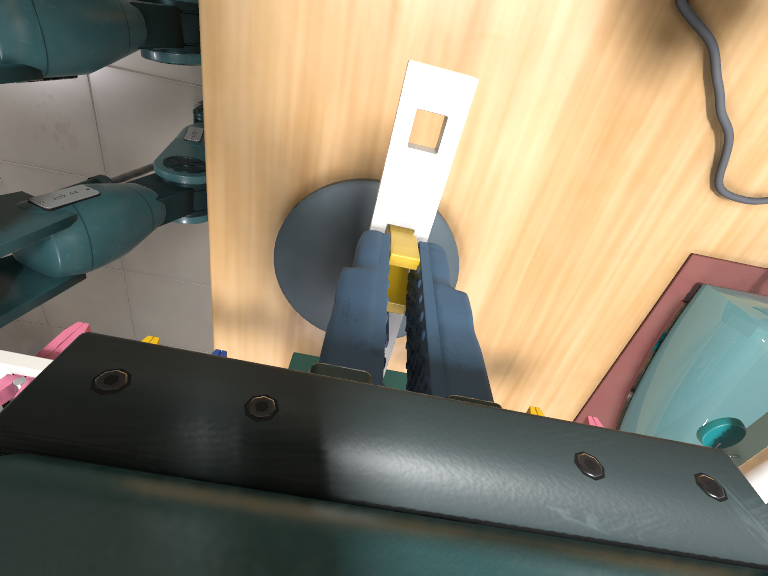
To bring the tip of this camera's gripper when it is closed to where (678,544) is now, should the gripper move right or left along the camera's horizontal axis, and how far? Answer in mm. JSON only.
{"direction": "right", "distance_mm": 34}

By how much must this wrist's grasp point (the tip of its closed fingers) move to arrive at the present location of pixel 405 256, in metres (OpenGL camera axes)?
(0.002, 0.000, 0.020)

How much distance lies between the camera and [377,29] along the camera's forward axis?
0.977ft

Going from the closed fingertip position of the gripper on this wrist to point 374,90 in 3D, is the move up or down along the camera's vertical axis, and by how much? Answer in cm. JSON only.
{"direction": "up", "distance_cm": 14.5}

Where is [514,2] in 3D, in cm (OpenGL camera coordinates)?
(9.2, 20.0, -28.6)

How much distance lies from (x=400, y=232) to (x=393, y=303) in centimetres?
2.9

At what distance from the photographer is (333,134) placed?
34.0 centimetres

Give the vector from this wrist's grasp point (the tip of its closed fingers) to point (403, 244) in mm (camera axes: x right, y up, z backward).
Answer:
(1, 5, 10)

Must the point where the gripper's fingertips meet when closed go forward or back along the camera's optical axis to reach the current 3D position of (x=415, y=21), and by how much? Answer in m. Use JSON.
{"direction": "forward", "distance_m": 0.142}

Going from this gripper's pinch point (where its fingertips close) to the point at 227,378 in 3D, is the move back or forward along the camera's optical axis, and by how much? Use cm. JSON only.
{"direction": "back", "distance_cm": 9.1}

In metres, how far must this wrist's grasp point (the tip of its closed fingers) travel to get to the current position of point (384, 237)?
0.013

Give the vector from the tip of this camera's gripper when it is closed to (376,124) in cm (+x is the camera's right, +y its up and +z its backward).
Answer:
(-1.2, 12.3, -18.2)

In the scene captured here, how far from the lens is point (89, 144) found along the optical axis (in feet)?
3.965

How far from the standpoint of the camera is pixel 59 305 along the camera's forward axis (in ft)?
5.075

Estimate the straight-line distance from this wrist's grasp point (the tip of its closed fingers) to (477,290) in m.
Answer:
0.282

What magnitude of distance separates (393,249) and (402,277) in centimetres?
1.9

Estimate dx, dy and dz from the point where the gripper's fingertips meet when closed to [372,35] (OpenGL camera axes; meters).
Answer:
(-0.014, 0.175, -0.148)

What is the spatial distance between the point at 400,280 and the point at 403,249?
0.054 feet

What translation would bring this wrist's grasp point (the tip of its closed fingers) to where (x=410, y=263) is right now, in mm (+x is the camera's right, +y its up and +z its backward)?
(3, -2, 19)

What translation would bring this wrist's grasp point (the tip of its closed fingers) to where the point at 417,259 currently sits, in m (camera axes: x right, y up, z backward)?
(0.006, -0.001, 0.019)
